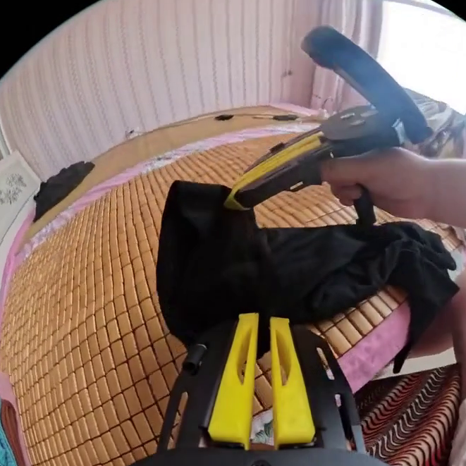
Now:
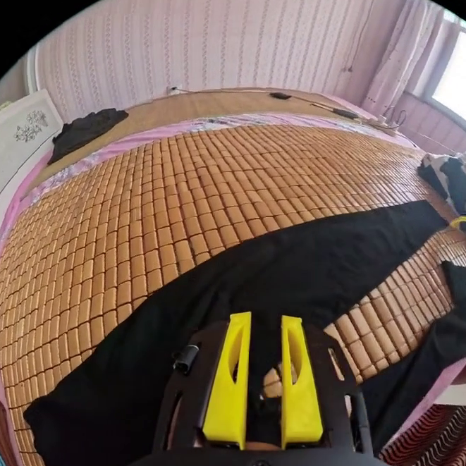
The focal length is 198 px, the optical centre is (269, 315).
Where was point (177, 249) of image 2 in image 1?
[124, 271]
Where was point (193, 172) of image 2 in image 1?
[139, 210]
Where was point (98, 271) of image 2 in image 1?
[75, 298]
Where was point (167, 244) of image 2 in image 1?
[118, 269]
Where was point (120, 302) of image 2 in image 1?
[88, 315]
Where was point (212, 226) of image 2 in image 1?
[147, 249]
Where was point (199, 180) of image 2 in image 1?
[142, 216]
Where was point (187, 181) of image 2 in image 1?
[134, 219]
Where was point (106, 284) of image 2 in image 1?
[80, 306]
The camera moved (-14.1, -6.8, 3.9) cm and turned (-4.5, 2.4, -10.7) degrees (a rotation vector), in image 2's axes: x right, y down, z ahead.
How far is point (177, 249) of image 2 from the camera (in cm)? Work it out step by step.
Same point in image 1: (124, 271)
Lens distortion: too large to triangulate
Depth ≈ 26.5 cm
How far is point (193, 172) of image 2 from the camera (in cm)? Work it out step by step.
Same point in image 1: (139, 210)
Lens distortion: too large to triangulate
Depth ≈ 34.2 cm
